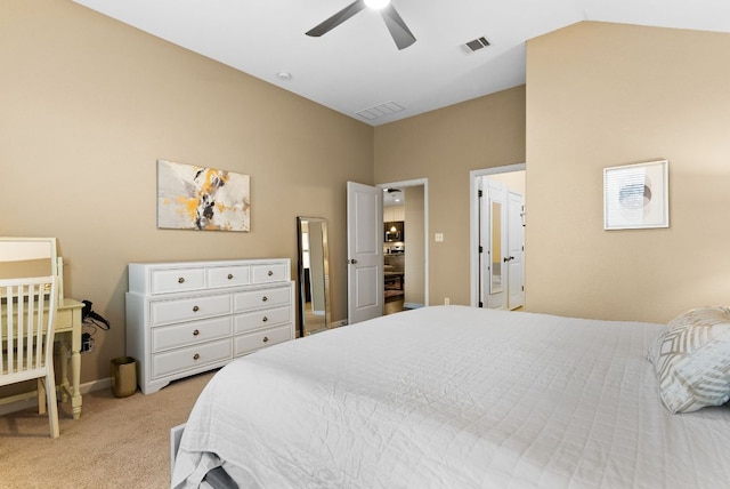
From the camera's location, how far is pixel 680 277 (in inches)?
104

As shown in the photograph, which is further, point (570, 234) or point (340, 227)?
point (340, 227)

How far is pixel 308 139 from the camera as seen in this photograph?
462cm

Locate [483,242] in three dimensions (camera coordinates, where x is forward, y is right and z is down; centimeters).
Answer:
(483, 159, -2)

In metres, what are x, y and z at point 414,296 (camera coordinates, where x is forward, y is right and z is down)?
(6.62, 0.92, 0.96)

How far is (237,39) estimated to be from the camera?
326 cm

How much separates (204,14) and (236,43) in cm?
44

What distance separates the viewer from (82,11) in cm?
281

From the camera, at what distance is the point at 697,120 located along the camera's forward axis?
8.47 ft

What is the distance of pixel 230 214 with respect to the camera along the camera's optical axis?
3.76m

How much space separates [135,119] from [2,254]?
55.5 inches

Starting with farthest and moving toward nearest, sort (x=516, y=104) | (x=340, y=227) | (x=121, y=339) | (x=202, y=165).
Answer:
(x=340, y=227) > (x=516, y=104) > (x=202, y=165) > (x=121, y=339)

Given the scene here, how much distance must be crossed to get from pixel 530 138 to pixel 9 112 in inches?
160

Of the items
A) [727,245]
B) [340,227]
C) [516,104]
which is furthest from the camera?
[340,227]

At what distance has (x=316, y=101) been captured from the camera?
15.3 ft

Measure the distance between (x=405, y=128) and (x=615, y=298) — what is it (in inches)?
137

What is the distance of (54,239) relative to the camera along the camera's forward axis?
2.61 metres

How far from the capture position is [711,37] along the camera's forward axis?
254 cm

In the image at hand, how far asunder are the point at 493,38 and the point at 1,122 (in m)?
3.87

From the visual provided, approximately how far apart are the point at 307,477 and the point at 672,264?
302cm

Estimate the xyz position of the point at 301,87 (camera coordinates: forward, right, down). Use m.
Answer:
(4.24, -0.75, -1.86)

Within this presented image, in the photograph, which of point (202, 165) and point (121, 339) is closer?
point (121, 339)
